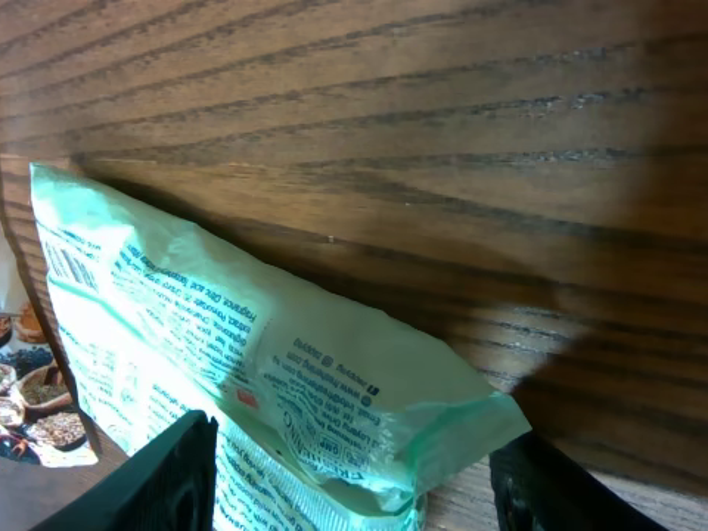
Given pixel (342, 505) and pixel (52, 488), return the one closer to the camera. pixel (342, 505)
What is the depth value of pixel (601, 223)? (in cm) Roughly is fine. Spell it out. seven centimetres
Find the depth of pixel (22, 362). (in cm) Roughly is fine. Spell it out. seventeen centimetres
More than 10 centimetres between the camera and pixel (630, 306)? no
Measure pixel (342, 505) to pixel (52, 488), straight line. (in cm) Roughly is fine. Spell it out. twenty-four centimetres
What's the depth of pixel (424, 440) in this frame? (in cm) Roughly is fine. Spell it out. eight centimetres
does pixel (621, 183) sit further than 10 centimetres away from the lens no
